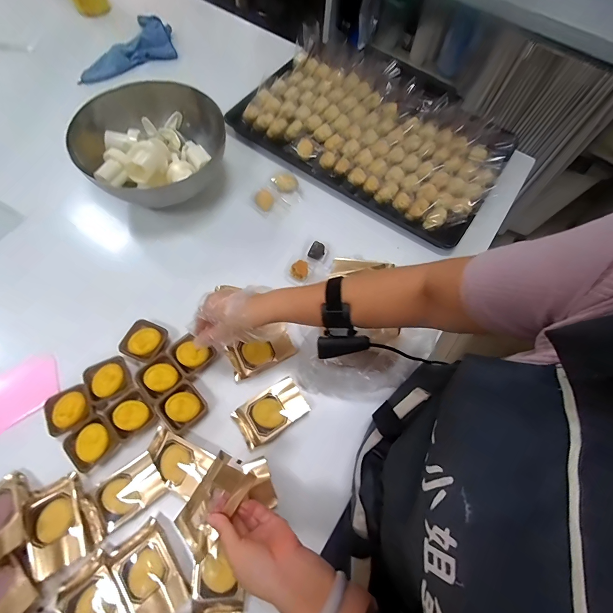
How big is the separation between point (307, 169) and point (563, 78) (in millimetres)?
890

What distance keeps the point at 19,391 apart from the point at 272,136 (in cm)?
71.3

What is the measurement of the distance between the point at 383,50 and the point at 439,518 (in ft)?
5.836

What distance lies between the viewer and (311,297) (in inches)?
16.52

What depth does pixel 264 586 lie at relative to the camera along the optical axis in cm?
32.5

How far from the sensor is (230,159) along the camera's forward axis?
785mm

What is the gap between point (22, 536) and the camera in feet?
1.385

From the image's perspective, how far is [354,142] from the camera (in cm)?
74.9

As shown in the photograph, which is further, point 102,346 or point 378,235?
point 102,346

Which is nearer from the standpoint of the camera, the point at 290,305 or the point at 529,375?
the point at 529,375

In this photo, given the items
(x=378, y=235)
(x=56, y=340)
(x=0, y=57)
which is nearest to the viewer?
(x=378, y=235)

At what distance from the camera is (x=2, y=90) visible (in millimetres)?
885

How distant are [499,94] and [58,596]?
5.466ft

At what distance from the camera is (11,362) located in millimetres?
1043

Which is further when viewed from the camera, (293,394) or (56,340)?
(56,340)

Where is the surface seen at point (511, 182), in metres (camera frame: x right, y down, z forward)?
(0.549, -0.333, 0.874)

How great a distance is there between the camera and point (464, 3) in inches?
41.61

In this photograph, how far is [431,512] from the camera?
0.854 ft

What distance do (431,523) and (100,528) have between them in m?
0.451

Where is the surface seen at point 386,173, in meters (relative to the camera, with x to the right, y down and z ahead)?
(0.178, -0.296, 0.725)

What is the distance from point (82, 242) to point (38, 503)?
93.6cm

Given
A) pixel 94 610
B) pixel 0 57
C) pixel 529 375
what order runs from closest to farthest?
1. pixel 529 375
2. pixel 94 610
3. pixel 0 57

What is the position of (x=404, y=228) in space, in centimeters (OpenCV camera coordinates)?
(21.0, -16.6, 69.7)
